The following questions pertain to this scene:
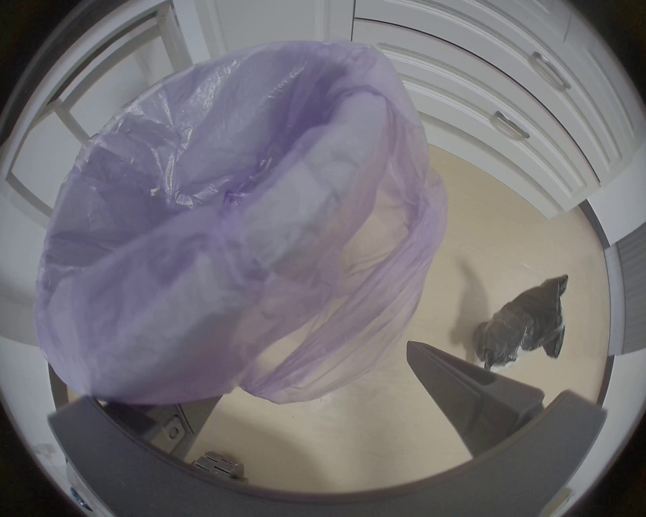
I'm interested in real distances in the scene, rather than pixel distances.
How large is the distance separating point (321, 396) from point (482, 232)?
445 mm

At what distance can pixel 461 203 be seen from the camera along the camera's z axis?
32.0cm

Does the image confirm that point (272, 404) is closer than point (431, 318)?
Yes

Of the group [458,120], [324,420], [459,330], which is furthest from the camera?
[458,120]

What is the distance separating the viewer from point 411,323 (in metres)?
0.247

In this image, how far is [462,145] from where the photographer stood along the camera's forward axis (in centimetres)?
33.2

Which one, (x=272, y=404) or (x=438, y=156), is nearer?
(x=272, y=404)

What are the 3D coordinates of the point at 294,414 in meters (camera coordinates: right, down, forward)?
(-0.043, 0.229, 0.202)

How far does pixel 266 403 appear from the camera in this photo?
0.206 meters

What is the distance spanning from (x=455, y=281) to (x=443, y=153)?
35.1cm

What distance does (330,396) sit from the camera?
0.698ft

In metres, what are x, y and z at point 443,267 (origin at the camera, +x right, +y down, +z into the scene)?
(0.217, 0.015, 0.275)

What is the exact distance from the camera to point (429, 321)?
0.808 feet

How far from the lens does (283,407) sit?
20.6cm

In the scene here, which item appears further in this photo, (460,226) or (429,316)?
(460,226)

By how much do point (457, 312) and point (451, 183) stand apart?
0.294 meters

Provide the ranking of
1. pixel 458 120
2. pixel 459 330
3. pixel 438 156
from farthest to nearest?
pixel 438 156
pixel 458 120
pixel 459 330

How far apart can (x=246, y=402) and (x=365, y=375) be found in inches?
7.32

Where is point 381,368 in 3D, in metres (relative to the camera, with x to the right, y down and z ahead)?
(0.087, 0.162, 0.225)

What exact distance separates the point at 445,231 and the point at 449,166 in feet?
0.696

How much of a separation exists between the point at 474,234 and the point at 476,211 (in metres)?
0.069

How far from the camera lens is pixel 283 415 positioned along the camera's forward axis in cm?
20.1

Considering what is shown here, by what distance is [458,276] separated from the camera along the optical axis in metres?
0.269
